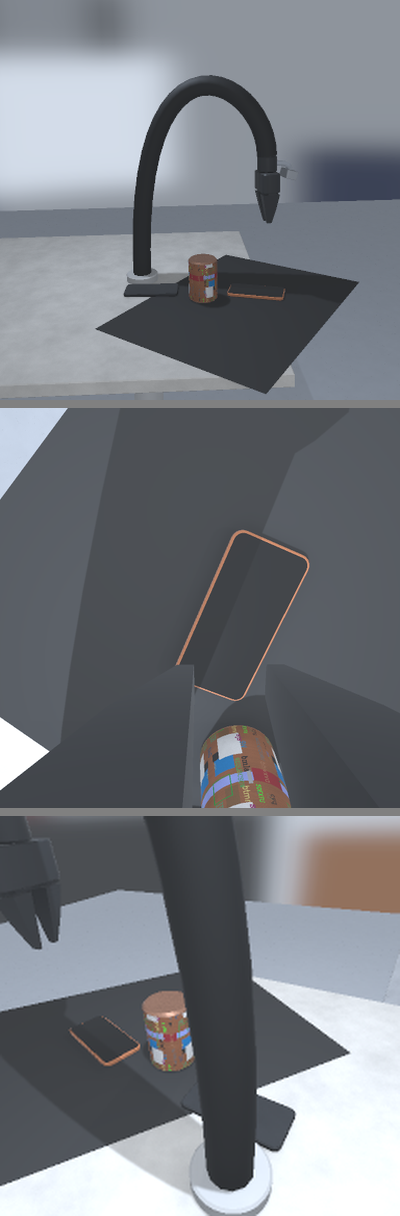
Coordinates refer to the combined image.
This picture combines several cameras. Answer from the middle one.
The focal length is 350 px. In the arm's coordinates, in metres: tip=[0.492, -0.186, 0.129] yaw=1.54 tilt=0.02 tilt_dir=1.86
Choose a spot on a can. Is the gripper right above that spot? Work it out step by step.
Can: at (241, 771)
Spot straight below the gripper: (207, 579)
Error right in the picture ~ 0.024 m
Error up in the picture ~ -0.143 m
Picture right, in the arm's axes = (cos(yaw), sin(yaw)) = (cos(1.54), sin(1.54)) = (0.031, 1.000)
Picture up, in the arm's axes = (-sin(yaw), cos(yaw)) = (-1.000, 0.031)
Move = error right * picture right + error up * picture up = 0.024 * (0.031, 1.000) + (-0.143) * (-1.000, 0.031) = (0.144, 0.020) m
New position = tip + move = (0.492, -0.186) + (0.144, 0.020) = (0.636, -0.166) m
Distance to move = sqrt(0.144**2 + 0.020**2) = 0.145 m
Lined up (within 0.02 m)? 0.145 >= 0.02, so no
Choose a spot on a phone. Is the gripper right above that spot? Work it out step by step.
Phone: at (242, 613)
Spot straight below the gripper: (207, 579)
Error right in the picture ~ 0.030 m
Error up in the picture ~ -0.029 m
Picture right, in the arm's axes = (cos(yaw), sin(yaw)) = (cos(1.54), sin(1.54)) = (0.031, 1.000)
Picture up, in the arm's axes = (-sin(yaw), cos(yaw)) = (-1.000, 0.031)
Move = error right * picture right + error up * picture up = 0.030 * (0.031, 1.000) + (-0.029) * (-1.000, 0.031) = (0.030, 0.029) m
New position = tip + move = (0.492, -0.186) + (0.030, 0.029) = (0.522, -0.157) m
Distance to move = sqrt(0.030**2 + 0.029**2) = 0.042 m
Lined up (within 0.02 m)? 0.042 >= 0.02, so no
